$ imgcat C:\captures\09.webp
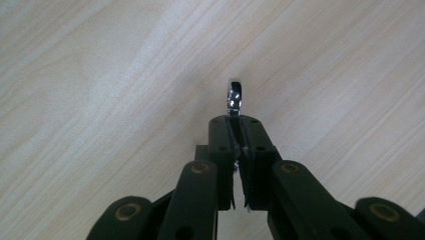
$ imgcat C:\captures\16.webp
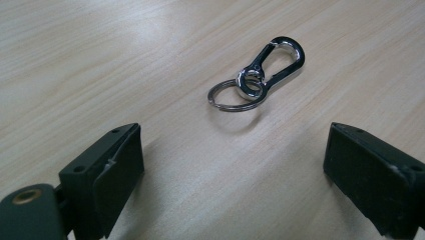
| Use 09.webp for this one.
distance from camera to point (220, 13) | 12.9 cm |
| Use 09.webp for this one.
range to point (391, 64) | 15.0 cm |
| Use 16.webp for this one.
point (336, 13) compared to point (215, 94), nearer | Point (215, 94) |
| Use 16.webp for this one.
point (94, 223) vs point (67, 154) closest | Point (94, 223) |
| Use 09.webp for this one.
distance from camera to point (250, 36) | 13.3 cm |
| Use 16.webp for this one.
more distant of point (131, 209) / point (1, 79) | Point (1, 79) |
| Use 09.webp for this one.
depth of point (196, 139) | 13.9 cm |
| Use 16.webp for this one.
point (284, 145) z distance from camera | 10.7 cm |
